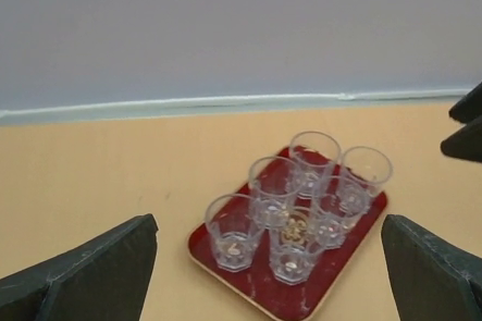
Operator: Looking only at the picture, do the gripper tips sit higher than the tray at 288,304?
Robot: Yes.
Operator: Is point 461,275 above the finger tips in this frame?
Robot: No.
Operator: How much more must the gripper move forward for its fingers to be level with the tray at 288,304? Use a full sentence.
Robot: Along the gripper's pointing direction, the tray at 288,304 lies ahead of the fingertips by 9.9 cm.
